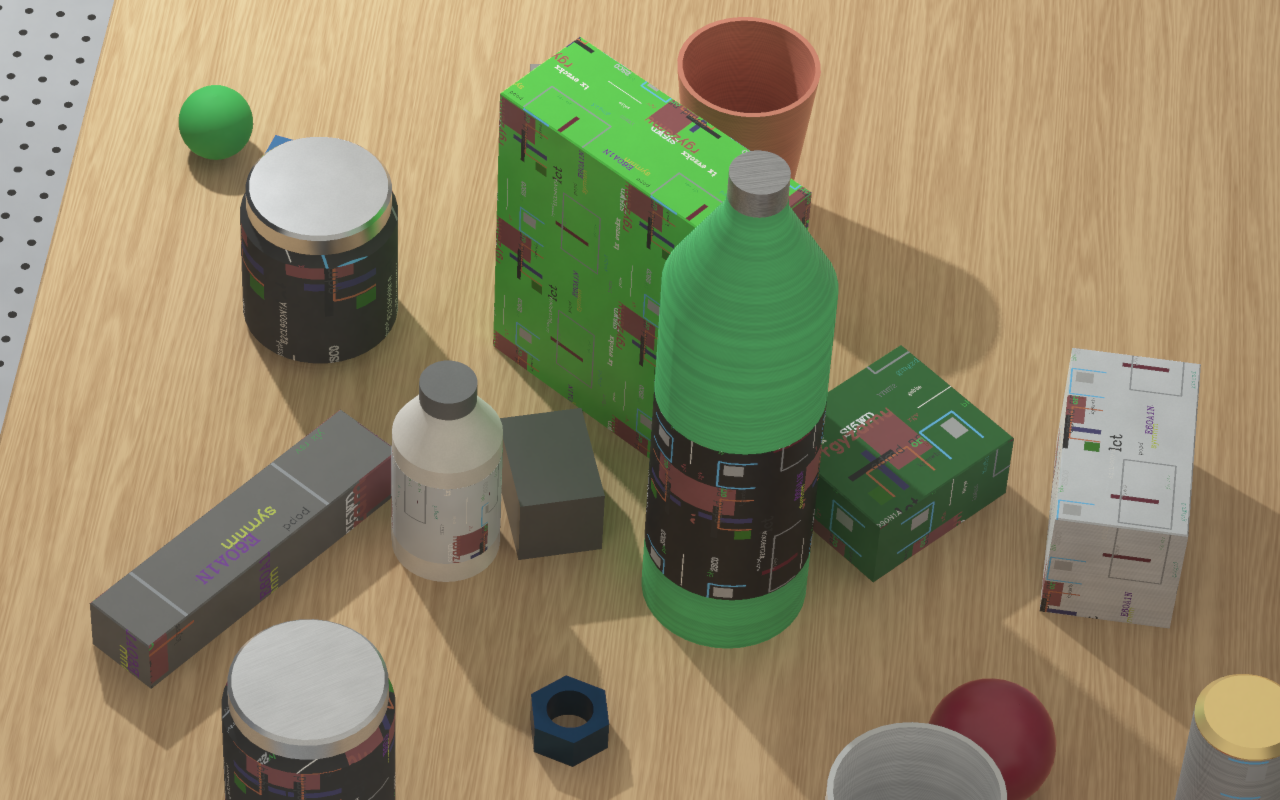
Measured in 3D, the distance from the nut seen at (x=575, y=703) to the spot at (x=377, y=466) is 18 centimetres.
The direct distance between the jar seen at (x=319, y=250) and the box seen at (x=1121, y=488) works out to 45 centimetres.
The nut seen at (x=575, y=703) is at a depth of 237 centimetres.
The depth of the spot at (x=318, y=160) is 249 centimetres.
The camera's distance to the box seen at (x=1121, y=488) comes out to 239 centimetres.
